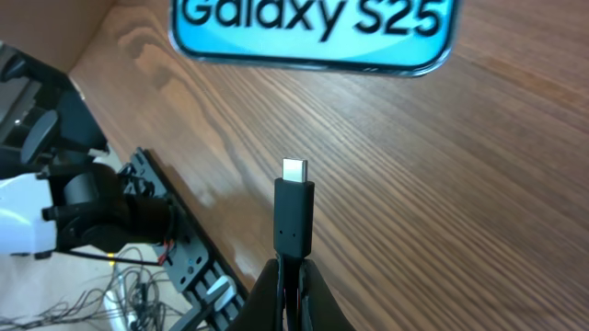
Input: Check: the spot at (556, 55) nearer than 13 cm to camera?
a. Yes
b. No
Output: b
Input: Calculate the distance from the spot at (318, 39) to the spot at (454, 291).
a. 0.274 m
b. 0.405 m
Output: a
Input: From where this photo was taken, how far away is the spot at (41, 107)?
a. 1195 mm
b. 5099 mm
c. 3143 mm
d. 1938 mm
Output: d
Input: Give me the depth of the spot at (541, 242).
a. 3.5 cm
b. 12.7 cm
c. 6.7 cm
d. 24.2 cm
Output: d
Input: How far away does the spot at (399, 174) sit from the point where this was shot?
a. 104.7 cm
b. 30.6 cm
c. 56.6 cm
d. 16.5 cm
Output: b
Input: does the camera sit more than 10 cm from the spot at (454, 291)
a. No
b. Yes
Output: b
